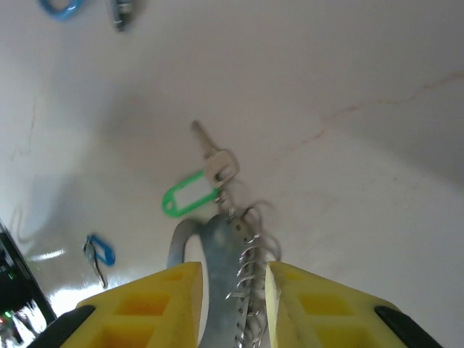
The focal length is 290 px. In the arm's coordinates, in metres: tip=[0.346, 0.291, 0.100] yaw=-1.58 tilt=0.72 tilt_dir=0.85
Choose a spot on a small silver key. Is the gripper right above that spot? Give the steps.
Small silver key: at (221, 166)
Going straight down, the gripper lands at: (313, 231)
Error right in the image ≈ -0.064 m
Error up in the image ≈ 0.036 m
Image right, in the arm's axes = (cos(yaw), sin(yaw)) = (cos(-1.58), sin(-1.58)) = (-0.009, -1.000)
Image up, in the arm's axes = (-sin(yaw), cos(yaw)) = (1.000, -0.009)
Move = error right · image right + error up · image up = -0.064 · (-0.009, -1.000) + 0.036 · (1.000, -0.009) = (0.037, 0.064) m
Target = tip + move = (0.346, 0.291) + (0.037, 0.064) = (0.383, 0.355) m
Length of the move = √(0.037² + 0.064²) = 0.074 m
Lined up (within 0.02 m)? 0.074 ≥ 0.02, so no
